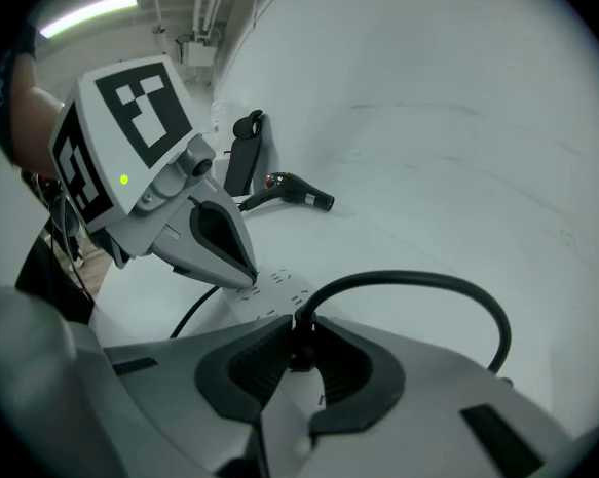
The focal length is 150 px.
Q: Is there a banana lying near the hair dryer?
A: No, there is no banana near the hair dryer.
Q: which one is more distant point (188, 130) or point (388, 246)
A: Point (388, 246).
Q: what is distance of the point at pixel (299, 348) to the camera
I need it in metres. Round it.
A: 0.10 metres.
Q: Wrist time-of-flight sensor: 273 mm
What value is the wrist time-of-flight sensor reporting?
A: The wrist time-of-flight sensor is reporting 273 mm.
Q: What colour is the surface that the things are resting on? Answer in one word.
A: White
Q: Is point (392, 340) farther from the camera than point (369, 206), or is it the other way around?
A: Point (369, 206).
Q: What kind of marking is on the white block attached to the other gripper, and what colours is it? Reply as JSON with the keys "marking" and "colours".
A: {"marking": "square fiducial marker", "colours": ["black", "white"]}
Q: In this photo, does point (439, 195) lie less than 0.47 metres from the point the shot was taken from?
A: Yes.
